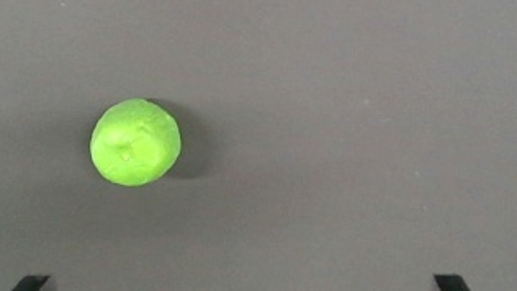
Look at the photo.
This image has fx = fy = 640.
object width the apple: 3.1 in
the apple z distance from camera: 21.2 in
